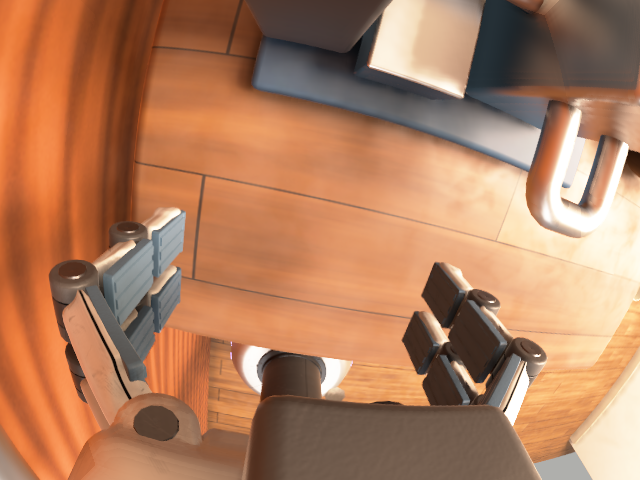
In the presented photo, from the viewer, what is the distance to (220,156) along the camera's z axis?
20.4cm

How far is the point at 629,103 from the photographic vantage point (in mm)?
64

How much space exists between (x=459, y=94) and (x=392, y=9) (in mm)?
51

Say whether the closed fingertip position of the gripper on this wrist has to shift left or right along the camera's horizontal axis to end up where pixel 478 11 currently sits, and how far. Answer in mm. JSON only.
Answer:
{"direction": "right", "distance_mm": 84}

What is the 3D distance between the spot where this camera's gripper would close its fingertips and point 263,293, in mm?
103

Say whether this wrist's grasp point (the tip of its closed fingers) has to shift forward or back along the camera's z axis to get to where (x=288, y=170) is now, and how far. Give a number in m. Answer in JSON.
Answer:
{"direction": "forward", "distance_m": 0.062}

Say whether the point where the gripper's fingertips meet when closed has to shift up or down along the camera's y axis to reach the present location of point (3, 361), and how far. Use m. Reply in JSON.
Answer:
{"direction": "down", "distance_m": 0.066}

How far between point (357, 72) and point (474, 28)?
0.214 ft

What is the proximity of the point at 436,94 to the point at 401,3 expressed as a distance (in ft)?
0.162

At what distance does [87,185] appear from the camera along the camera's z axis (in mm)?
251

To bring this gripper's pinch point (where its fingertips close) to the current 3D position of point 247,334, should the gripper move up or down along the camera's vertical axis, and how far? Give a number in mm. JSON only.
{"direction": "down", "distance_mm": 55}

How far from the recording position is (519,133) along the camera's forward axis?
0.605 ft

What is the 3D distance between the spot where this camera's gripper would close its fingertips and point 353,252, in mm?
93

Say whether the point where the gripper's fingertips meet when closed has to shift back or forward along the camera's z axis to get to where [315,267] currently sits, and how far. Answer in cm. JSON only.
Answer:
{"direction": "forward", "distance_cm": 8.9}

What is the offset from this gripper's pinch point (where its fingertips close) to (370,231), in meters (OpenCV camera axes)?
(0.042, -0.027, 0.081)

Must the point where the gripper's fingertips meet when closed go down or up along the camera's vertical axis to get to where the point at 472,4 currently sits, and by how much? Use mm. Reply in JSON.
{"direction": "up", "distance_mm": 134}

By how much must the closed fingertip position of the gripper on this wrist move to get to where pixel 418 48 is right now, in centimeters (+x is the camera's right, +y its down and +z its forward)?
(5.2, -10.8, -1.9)

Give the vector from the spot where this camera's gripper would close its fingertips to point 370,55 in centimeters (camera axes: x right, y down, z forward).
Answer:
(3.0, -10.3, -1.8)

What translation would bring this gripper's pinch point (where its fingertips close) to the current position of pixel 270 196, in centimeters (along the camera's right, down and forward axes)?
(-2.5, -5.0, 6.8)

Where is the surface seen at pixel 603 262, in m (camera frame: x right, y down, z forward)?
(0.293, 0.023, 0.256)
